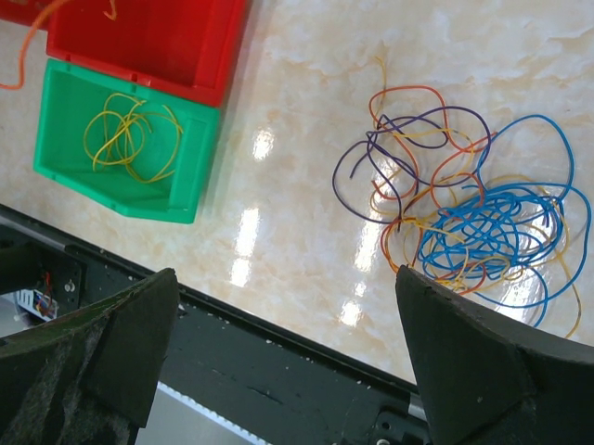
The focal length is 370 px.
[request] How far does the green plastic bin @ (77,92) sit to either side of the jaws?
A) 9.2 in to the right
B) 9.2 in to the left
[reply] B)
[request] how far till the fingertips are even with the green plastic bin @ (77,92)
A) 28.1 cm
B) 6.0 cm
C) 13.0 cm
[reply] A)
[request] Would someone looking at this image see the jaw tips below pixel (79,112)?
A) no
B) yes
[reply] B)
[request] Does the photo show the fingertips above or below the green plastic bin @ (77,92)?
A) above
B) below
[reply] B)
